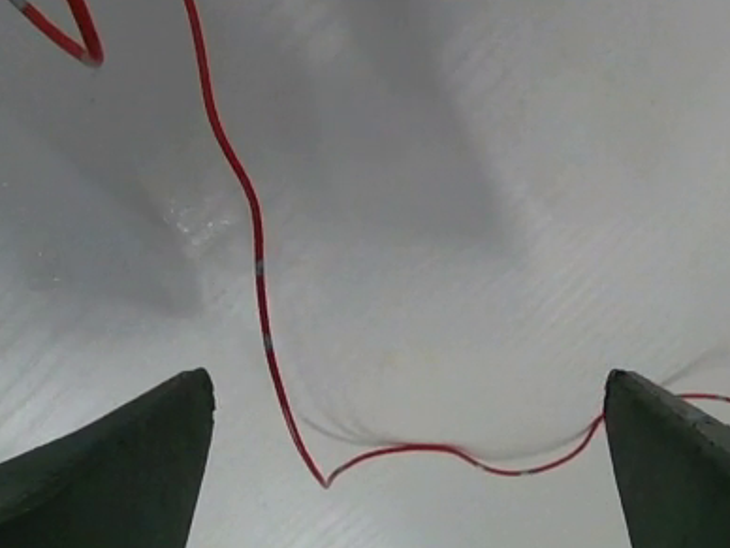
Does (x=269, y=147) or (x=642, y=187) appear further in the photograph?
(x=642, y=187)

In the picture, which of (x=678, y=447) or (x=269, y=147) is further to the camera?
(x=269, y=147)

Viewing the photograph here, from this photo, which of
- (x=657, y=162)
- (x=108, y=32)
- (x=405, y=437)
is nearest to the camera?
(x=108, y=32)

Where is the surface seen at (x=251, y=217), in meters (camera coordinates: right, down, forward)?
(-0.023, -0.011, 0.152)

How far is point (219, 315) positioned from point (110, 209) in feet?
0.108

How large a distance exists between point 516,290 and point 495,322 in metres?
0.010

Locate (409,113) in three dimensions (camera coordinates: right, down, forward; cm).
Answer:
(0.9, -3.2, 14.8)

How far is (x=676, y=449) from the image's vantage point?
107mm

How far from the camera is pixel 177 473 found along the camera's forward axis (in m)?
0.129

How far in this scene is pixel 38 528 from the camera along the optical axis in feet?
0.273

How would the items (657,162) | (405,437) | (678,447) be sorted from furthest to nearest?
(405,437) > (657,162) > (678,447)

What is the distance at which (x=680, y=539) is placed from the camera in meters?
0.106

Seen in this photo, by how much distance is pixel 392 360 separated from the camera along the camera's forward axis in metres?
0.182

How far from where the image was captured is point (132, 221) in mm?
147

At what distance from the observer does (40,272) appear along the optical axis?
0.148m

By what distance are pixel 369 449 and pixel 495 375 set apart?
0.128 ft

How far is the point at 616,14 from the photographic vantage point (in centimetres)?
14.7

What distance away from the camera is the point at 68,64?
0.423ft

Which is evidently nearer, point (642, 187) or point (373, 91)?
point (373, 91)

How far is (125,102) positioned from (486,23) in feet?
0.224

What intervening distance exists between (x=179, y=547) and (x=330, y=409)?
61mm

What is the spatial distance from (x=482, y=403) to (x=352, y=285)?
5.7cm

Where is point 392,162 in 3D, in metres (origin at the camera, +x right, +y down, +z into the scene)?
(0.006, -0.023, 0.153)
